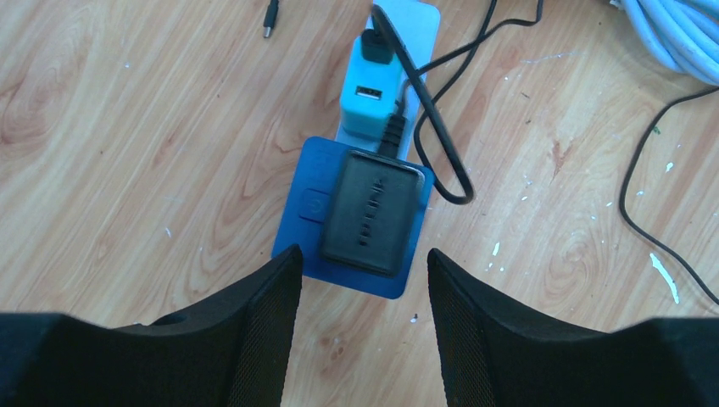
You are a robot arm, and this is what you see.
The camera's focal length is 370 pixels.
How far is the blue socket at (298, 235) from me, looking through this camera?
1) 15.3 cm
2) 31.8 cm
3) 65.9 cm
1

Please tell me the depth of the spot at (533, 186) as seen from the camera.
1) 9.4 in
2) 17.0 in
1

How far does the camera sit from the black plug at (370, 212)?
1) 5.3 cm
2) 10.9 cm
2

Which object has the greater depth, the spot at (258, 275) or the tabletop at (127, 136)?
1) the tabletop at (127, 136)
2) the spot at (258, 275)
1

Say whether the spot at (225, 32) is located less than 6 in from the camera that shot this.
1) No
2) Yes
1

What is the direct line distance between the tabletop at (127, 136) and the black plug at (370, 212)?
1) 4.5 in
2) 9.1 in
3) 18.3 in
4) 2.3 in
2

